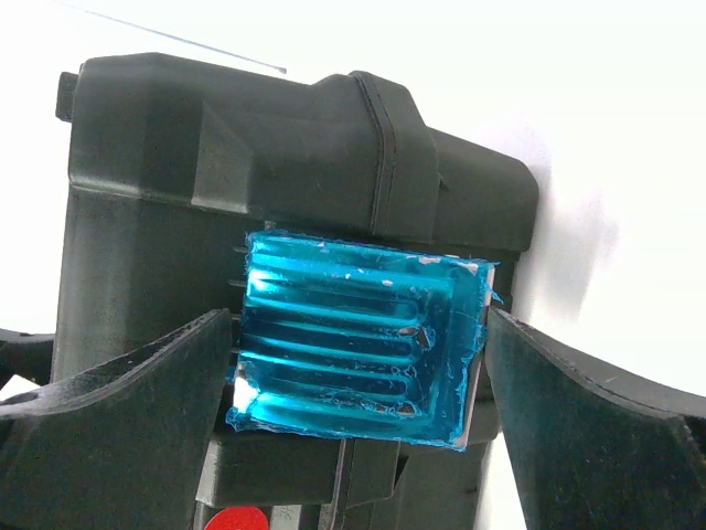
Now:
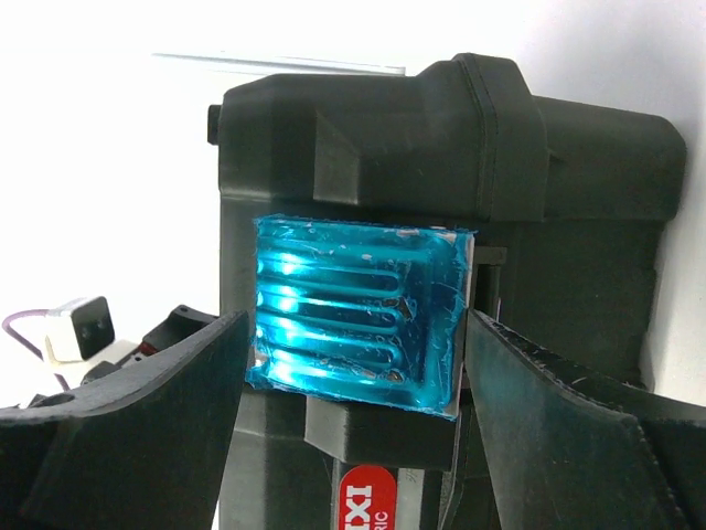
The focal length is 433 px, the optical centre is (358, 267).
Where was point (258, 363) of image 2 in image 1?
moved
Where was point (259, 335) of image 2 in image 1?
moved
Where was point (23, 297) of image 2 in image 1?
out of view
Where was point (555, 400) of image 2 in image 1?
on the gripper
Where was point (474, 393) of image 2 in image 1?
on the gripper
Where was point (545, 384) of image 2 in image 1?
on the gripper
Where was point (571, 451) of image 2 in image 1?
on the gripper
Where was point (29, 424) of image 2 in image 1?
on the gripper
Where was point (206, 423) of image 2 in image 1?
on the gripper
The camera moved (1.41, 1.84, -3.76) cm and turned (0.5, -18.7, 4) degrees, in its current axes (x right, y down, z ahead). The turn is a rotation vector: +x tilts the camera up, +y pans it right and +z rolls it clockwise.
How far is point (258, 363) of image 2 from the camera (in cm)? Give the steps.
Match in image 1: it moved, so can't triangulate
Estimated depth ≈ 16.0 cm
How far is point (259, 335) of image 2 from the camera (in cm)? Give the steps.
Match in image 1: it moved, so can't triangulate
Estimated depth ≈ 16.0 cm
